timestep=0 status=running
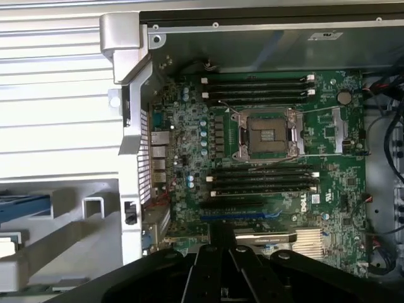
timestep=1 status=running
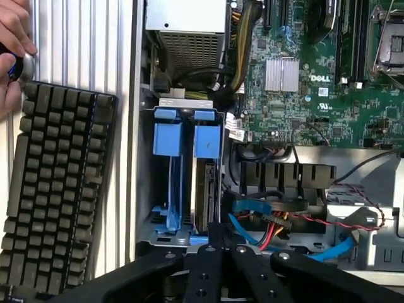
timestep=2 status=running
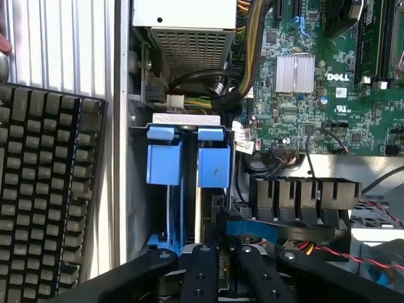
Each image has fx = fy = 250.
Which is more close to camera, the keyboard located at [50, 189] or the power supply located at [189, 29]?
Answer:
The power supply.
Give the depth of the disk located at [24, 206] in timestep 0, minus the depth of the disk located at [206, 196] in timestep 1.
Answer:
3.1in.
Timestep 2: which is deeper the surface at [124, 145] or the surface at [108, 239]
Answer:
The surface at [108, 239].
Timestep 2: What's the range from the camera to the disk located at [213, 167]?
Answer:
6.5in.
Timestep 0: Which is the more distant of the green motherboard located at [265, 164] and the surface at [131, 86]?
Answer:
The green motherboard located at [265, 164].
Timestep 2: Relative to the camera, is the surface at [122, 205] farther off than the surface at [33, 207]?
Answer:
No.
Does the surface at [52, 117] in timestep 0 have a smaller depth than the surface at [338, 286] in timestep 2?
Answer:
No.
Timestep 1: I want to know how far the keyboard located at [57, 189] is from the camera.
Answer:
13.2in.
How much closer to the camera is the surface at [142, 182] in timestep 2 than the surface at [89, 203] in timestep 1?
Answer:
5.6in.
